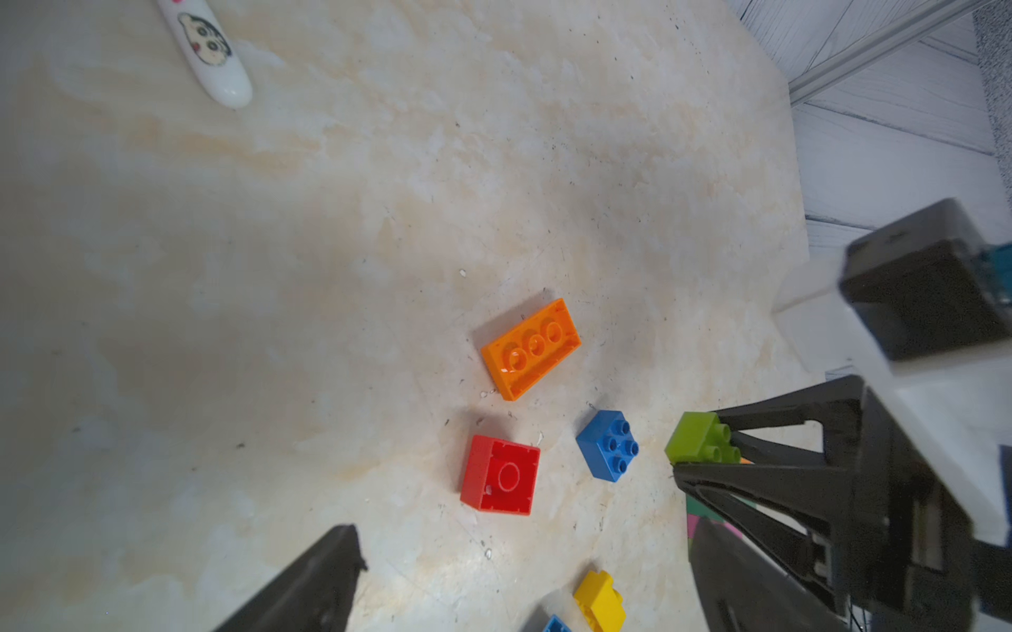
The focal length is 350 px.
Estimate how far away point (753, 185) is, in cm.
47.7
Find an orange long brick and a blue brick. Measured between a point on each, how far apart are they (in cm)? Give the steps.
Orange long brick: pixel (528, 352), depth: about 20.2 cm
Blue brick: pixel (609, 448), depth: about 21.9 cm
Offset in the image plane: about 7.6 cm
Depth offset = 21.9 - 20.2 = 1.7 cm
Straight-line distance = sqrt(offset in the image plane^2 + depth offset^2) = sqrt(7.6^2 + 1.7^2) = 7.8 cm
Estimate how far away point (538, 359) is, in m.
0.211
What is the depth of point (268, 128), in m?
0.147
